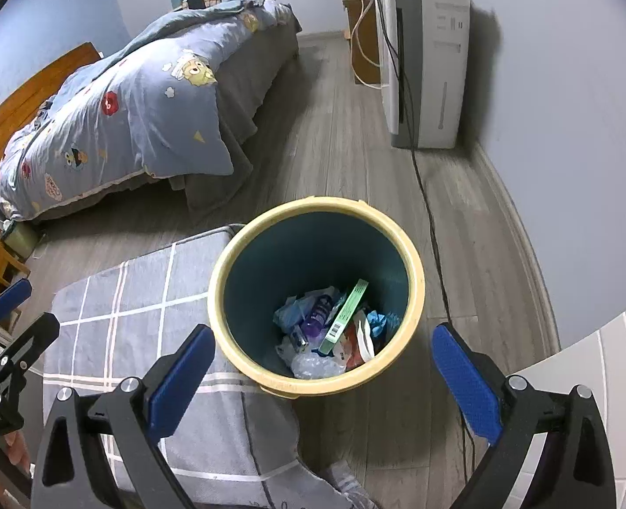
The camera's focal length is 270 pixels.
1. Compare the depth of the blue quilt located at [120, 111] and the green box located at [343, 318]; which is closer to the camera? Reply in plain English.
Comparing the blue quilt located at [120, 111] with the green box located at [343, 318], the nearer to the camera is the green box.
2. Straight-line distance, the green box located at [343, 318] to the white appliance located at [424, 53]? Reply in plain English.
A string stretched from the green box located at [343, 318] to the white appliance located at [424, 53] would measure 72.8 centimetres.
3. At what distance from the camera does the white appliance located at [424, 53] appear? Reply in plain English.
Judging by eye, the white appliance located at [424, 53] is 55.9 centimetres from the camera.
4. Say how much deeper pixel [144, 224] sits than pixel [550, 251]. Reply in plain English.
Pixel [144, 224] is farther from the camera than pixel [550, 251] by 45.5 centimetres.
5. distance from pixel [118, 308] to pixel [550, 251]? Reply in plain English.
Straight-line distance, pixel [118, 308] to pixel [550, 251]: 84.3 centimetres.
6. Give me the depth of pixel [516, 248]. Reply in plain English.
Judging by eye, pixel [516, 248] is 53.0 centimetres from the camera.
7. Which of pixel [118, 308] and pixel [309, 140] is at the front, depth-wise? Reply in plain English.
Between pixel [118, 308] and pixel [309, 140], the one more in the foreground is pixel [118, 308].
